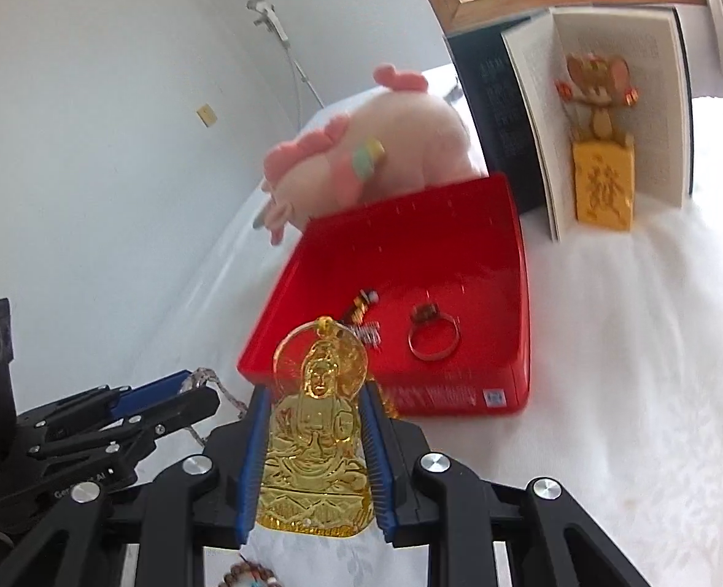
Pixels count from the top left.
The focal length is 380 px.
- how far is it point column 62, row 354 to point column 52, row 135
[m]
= 0.724
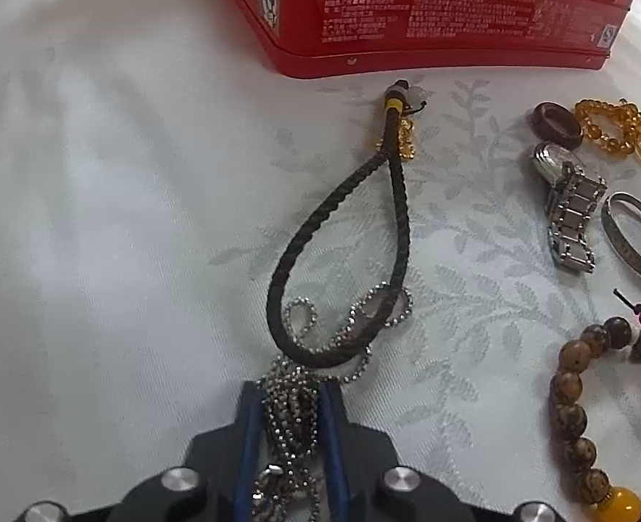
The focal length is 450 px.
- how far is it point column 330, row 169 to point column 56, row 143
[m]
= 0.123
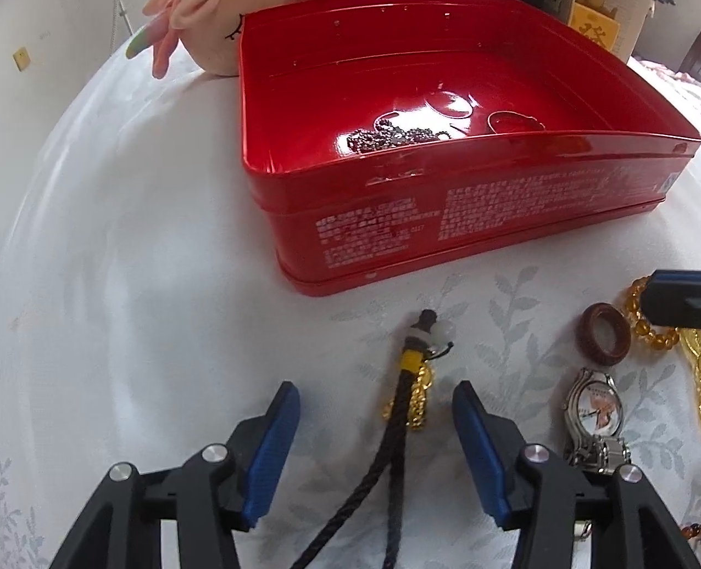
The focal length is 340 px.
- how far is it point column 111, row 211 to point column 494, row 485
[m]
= 0.261
